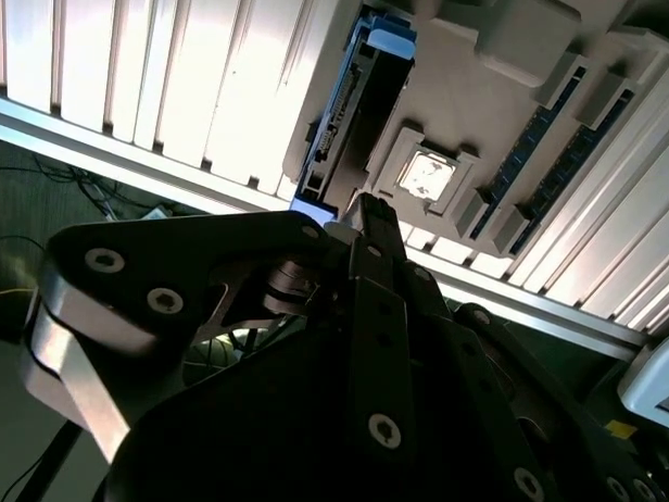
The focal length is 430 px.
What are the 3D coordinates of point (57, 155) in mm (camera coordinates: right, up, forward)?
(-226, 77, 347)

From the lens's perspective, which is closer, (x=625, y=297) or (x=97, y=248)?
(x=97, y=248)

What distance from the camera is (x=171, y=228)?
9.2cm

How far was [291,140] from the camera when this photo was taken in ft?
1.080

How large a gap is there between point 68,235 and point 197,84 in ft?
0.888

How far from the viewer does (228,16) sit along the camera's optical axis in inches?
11.45

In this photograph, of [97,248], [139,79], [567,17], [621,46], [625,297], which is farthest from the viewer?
[625,297]

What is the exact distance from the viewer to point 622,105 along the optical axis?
27.5cm

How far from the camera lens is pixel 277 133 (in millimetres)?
332

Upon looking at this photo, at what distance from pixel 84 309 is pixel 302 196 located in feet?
0.407

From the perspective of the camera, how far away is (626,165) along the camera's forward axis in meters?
0.330

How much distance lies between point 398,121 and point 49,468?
110.9 centimetres

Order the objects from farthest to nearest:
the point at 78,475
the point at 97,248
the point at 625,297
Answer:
1. the point at 78,475
2. the point at 625,297
3. the point at 97,248

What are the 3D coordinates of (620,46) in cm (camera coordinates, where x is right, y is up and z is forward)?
(18.9, 13.5, 28.0)

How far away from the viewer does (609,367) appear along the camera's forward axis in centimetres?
153.7

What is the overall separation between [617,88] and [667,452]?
192.2cm

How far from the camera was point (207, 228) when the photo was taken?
0.098m

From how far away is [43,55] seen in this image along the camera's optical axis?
0.309 meters

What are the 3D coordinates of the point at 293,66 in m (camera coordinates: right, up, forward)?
(-0.029, 0.131, 0.306)

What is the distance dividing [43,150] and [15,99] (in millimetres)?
40

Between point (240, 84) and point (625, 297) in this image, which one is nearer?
point (240, 84)

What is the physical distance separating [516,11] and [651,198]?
0.271 meters

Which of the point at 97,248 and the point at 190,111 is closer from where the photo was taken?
the point at 97,248
